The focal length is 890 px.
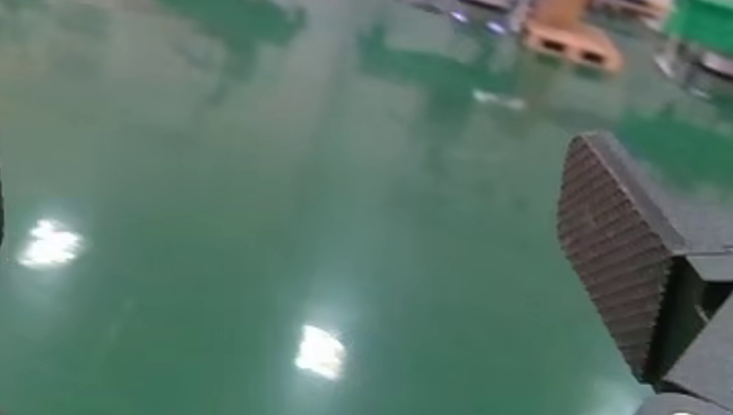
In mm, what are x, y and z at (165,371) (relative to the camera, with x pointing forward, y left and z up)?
(1941, 440, -356)

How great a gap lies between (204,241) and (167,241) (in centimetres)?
10.6

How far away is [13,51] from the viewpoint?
3.135 meters

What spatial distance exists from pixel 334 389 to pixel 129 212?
2.580 ft

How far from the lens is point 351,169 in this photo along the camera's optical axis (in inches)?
121.85

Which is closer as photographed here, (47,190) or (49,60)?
(47,190)

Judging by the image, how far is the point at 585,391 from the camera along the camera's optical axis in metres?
2.382

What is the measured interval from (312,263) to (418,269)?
0.331 metres

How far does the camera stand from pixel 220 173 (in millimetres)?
2794

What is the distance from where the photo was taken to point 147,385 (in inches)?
74.43

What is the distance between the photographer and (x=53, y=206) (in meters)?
2.341

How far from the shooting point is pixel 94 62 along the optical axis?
3.250m

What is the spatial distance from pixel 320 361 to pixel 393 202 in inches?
36.81

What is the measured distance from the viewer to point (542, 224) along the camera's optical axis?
10.367 ft

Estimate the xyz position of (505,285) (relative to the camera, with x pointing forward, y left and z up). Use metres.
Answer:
(2.729, -0.391, -0.220)

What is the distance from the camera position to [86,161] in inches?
102.65

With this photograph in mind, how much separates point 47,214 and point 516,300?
4.390ft

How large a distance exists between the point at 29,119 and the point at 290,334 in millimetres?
1185

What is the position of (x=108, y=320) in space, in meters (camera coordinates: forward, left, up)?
(2.024, 0.596, -0.262)
